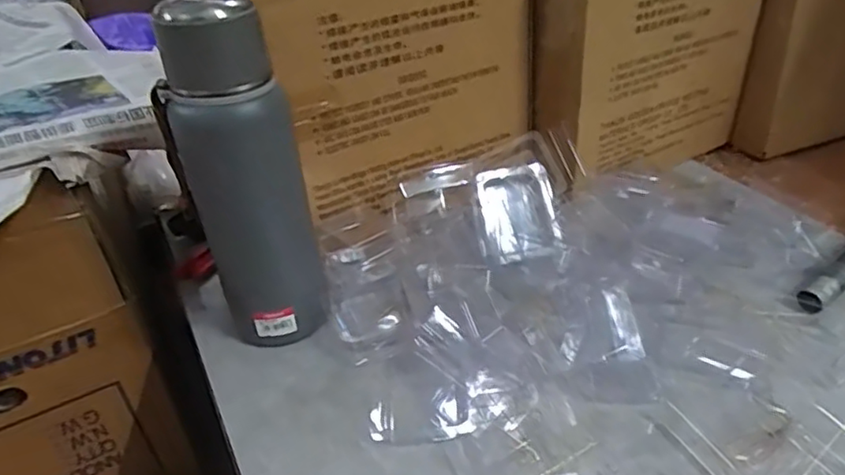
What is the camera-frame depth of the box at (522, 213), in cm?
61.0
